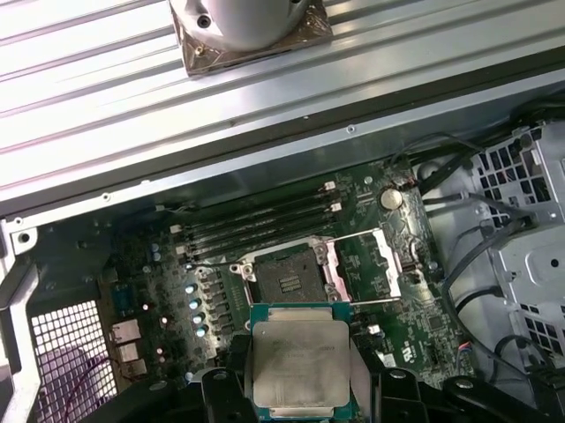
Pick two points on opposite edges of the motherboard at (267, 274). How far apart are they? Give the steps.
Actual span ≈ 30.4 cm
Edges: (116, 274), (442, 274)
Span in pixels = 442 - 116 = 326 px
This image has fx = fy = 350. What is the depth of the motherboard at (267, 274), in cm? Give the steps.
Distance from the camera = focal length * actual span / span in pixels = 350 * 30.4 / 326 = 32.6 cm
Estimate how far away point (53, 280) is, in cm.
22.6
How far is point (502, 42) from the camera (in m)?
0.36
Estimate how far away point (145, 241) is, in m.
0.34
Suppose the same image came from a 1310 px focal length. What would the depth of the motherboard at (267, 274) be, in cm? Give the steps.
Distance from the camera = focal length * actual span / span in pixels = 1310 * 30.4 / 326 = 122.2 cm
